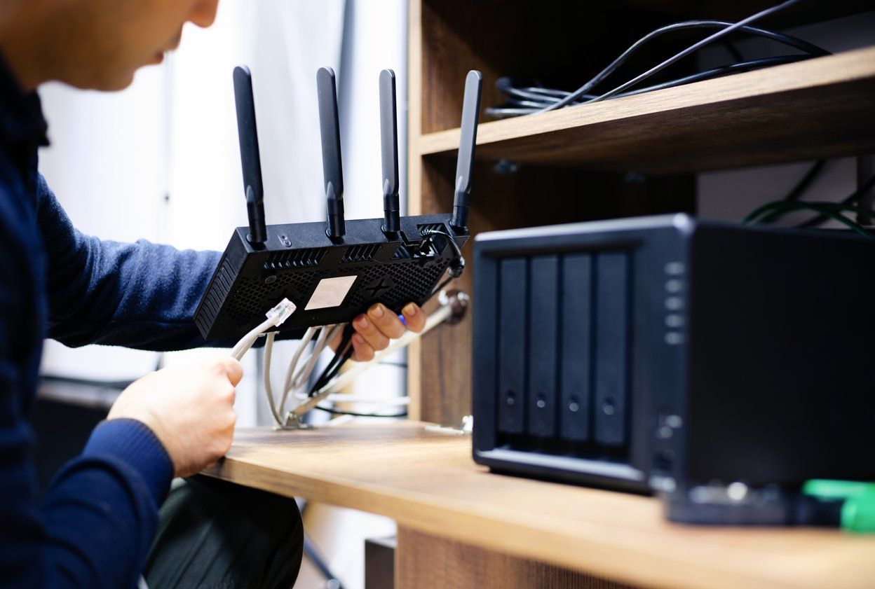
Input: What is the depth value of the black wireless router at (336, 246)?
A. 1139mm
B. 518mm
Output: A.
Input: How much jaw opening does the router antenna at (249, 155) require?
Output: 15mm
Input: 200mm: is the black wireless router at (336, 246) wider than that?
A. No
B. Yes
Output: B.
Input: The router antenna at (249, 155) is how far from the camera?
A. 498mm
B. 1075mm
C. 2321mm
Output: B.
Input: What is the longest dimension of the router antenna at (249, 155)?
A. 157mm
B. 263mm
Output: A.
